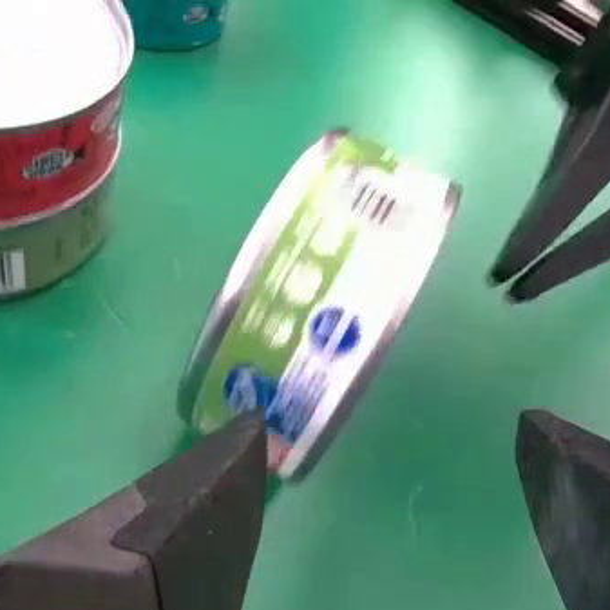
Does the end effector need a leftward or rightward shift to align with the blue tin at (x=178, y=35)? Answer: left
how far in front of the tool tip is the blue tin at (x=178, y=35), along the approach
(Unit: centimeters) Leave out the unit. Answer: 18.3
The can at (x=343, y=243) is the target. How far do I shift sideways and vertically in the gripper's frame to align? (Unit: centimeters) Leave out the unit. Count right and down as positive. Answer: -1.0, -3.1
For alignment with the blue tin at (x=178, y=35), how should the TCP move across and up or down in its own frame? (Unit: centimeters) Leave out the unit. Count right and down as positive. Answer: -8.1, -9.0
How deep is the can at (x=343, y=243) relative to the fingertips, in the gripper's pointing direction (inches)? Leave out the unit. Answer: 0.8
